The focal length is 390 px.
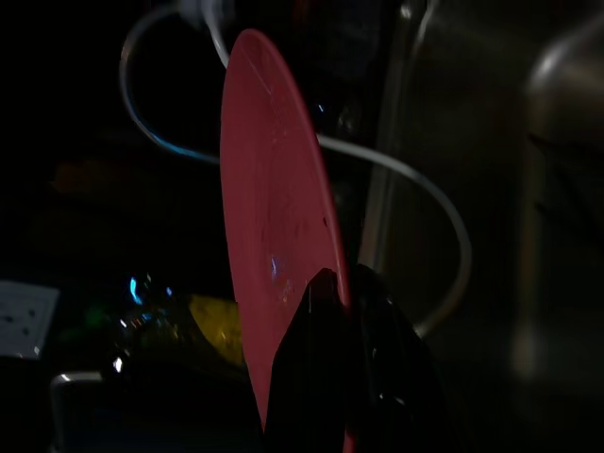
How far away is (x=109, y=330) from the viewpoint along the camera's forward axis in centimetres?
40.7

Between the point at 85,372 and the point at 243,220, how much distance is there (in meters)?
0.188

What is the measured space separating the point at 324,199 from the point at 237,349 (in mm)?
393

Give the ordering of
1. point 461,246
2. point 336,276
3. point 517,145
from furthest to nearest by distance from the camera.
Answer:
point 517,145 > point 461,246 > point 336,276

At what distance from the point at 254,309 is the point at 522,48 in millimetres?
480

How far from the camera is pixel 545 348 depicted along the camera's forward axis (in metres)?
0.406

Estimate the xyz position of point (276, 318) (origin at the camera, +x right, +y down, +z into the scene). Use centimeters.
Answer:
(-1.5, 4.9, 19.9)

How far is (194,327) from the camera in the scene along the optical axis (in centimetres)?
43.3

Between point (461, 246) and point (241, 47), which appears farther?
point (461, 246)

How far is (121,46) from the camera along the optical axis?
1.522 feet

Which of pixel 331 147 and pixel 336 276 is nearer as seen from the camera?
pixel 336 276

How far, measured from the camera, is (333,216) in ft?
0.303

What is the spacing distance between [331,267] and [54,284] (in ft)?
1.558

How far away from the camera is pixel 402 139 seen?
467 millimetres

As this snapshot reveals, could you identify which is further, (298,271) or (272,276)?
(272,276)

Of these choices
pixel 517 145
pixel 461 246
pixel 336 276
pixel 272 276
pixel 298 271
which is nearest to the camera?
pixel 336 276

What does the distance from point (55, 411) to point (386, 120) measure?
1.485 feet

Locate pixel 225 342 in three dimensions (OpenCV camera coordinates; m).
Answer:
(-0.093, 0.135, 0.441)

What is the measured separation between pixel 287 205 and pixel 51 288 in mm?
422

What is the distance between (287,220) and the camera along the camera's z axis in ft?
0.535

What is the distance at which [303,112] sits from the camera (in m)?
0.095

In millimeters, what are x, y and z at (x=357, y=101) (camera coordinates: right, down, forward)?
(72, -173, 537)

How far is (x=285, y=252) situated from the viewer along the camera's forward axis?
0.172 m
